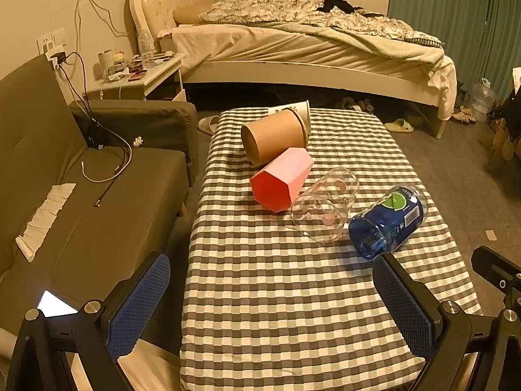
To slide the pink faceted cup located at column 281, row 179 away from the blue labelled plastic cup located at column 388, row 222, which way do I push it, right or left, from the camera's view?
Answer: left
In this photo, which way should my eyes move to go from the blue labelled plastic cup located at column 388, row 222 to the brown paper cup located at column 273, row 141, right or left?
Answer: left
